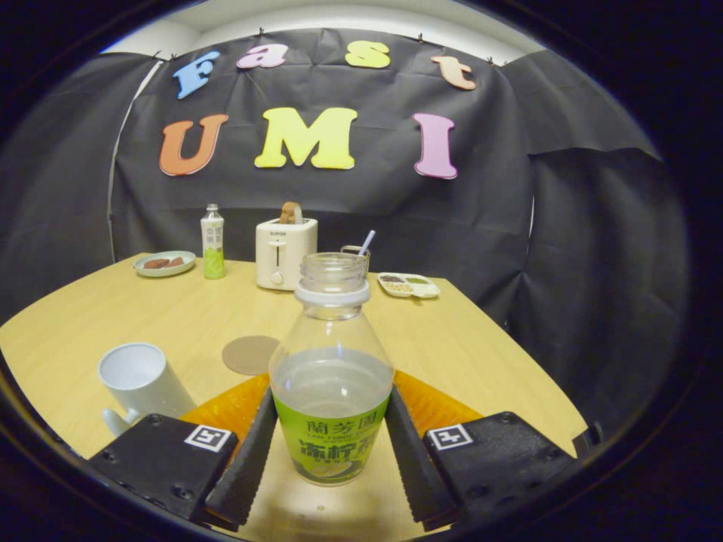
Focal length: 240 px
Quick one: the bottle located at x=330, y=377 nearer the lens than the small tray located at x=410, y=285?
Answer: Yes
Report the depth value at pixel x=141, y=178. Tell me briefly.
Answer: It's roughly 606 mm from the lens.
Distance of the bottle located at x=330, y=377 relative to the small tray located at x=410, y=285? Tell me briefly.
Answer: roughly 547 mm
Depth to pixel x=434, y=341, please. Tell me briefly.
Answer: Pixel x=434, y=341 sits about 378 mm away.
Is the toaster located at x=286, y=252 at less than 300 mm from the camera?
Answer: No
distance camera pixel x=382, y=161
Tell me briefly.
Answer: That's 726 mm.
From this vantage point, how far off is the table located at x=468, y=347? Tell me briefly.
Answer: Close to 362 mm.
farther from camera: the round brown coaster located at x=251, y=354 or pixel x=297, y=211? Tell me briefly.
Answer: Pixel x=297, y=211, by depth.
